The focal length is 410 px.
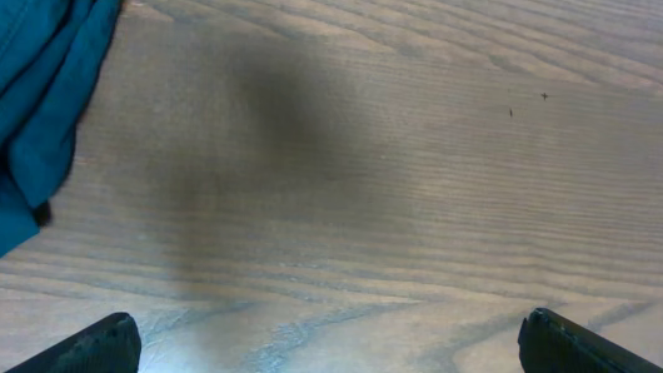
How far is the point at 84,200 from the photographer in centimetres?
23.4

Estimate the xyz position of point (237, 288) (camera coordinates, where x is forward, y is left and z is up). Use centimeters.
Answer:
(24.3, 5.7, -6.1)

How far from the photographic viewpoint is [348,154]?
0.280 meters

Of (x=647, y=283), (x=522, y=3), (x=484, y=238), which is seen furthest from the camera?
(x=522, y=3)

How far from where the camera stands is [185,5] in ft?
0.913

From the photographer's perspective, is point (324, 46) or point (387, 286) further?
point (324, 46)

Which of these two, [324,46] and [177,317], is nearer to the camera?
[177,317]

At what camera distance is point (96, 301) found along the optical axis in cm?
22.4

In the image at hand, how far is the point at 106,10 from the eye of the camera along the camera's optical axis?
0.822ft

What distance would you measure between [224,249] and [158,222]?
0.042 metres

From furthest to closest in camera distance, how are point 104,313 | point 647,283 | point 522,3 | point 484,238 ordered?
point 522,3, point 647,283, point 484,238, point 104,313

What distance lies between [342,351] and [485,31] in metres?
0.271

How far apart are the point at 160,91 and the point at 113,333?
20.8cm

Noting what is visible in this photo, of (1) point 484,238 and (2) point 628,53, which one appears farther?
(2) point 628,53

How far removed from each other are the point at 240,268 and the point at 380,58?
7.15 inches

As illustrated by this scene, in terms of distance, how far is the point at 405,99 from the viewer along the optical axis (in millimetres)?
301

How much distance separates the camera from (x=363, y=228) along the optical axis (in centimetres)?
27.0

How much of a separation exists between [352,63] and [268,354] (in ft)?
0.672

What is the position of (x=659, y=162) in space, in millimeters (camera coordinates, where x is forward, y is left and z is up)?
(344, -280, 21)

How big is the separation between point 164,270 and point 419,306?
0.529 ft

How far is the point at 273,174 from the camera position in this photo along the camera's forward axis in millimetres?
264

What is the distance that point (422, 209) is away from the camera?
283mm

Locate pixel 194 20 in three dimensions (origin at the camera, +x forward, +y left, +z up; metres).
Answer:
(0.277, 0.094, 0.113)
